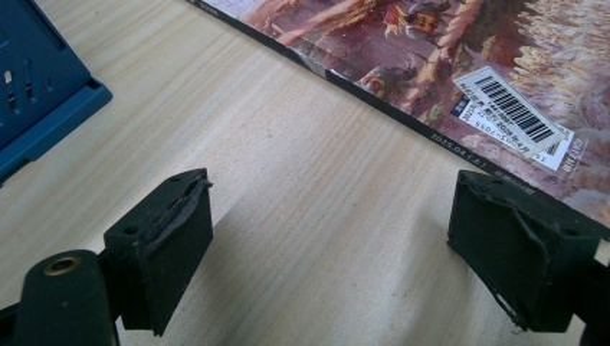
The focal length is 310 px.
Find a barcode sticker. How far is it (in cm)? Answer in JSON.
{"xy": [530, 131], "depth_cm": 11.3}
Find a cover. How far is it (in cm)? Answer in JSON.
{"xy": [484, 69], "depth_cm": 12.7}
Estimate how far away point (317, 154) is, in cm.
11.6
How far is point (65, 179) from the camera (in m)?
0.111
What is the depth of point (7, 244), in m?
0.100
